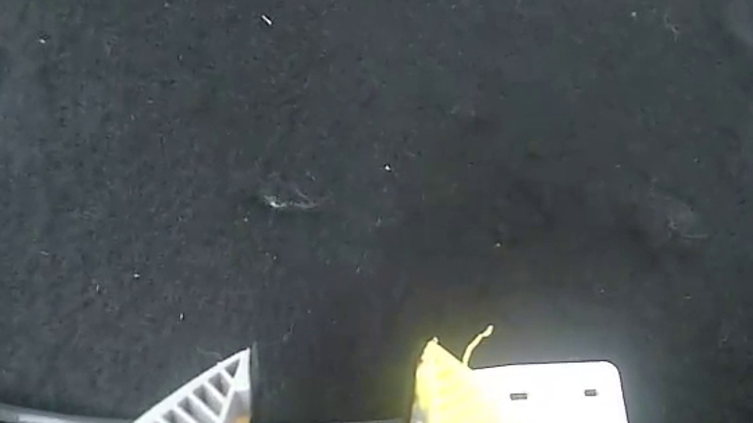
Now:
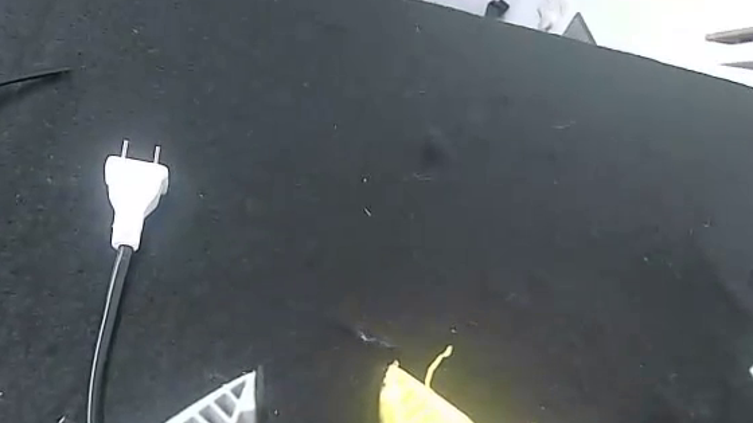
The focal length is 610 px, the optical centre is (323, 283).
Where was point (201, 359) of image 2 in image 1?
[81, 269]
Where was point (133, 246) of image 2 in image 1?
out of view
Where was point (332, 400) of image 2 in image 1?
[247, 288]
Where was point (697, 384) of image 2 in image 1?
[682, 178]
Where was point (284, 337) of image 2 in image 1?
[179, 221]
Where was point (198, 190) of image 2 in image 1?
[37, 33]
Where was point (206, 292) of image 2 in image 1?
[72, 179]
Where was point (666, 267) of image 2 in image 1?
[656, 25]
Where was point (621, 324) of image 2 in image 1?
[596, 116]
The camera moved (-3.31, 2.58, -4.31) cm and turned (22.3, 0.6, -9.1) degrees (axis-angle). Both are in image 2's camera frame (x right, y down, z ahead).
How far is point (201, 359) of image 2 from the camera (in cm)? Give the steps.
Same point in image 1: (81, 269)
Lens distortion: small
Without the rotation = (81, 269) rotated by (-22.3, -0.6, 9.1) degrees = (45, 473)
Disparity in x = 45 - 201 = -156 px
Pixels from centre = 45 - 323 = -278 px
Depth = (focal length * move right - pixels from centre * move ahead) / disparity = (610 * (-3.31) - (-278) * (-4.31)) / (-156) = (-2019.1 - 1198.18) / (-156) = -3217.28 / (-156) = 20.6 cm
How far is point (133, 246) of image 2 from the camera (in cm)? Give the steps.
Same point in image 1: out of view, so can't triangulate
Depth by eye ≈ 22.3 cm
